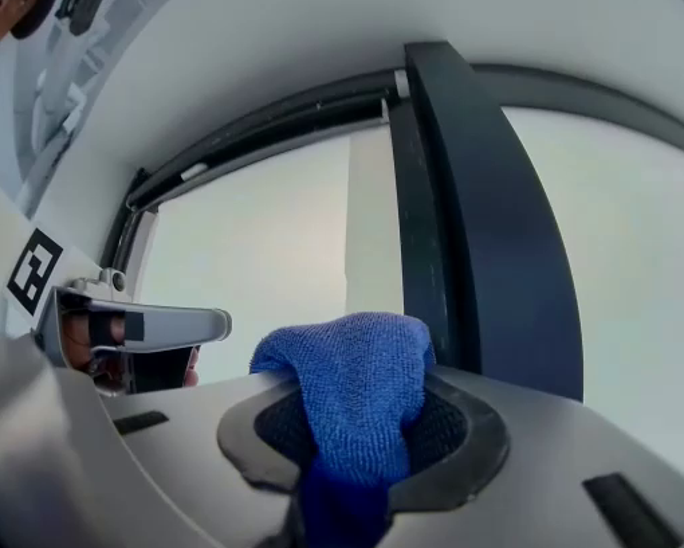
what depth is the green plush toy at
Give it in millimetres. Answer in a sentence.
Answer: I can't spot any green plush toy.
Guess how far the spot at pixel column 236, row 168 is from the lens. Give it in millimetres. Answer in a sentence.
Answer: It's roughly 396mm from the lens.
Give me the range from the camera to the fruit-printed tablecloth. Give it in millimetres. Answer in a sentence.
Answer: I can't tell, because I don't see any fruit-printed tablecloth.
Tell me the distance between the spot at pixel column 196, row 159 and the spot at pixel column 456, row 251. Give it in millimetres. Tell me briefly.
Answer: roughly 478mm
